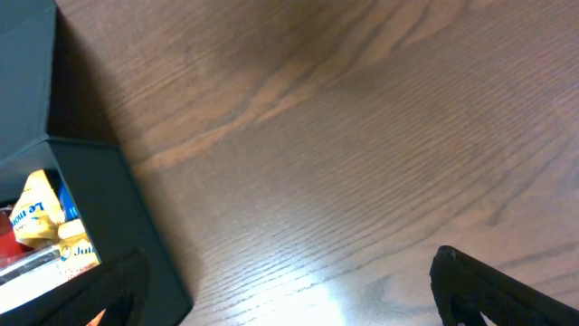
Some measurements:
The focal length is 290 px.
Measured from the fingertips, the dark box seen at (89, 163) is 9 inches away.
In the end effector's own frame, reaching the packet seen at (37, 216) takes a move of 9 inches to the left, 3 inches down and 5 inches forward.
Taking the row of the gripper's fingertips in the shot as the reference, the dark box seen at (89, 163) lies above it.
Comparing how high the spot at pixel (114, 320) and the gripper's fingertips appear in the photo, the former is lower.
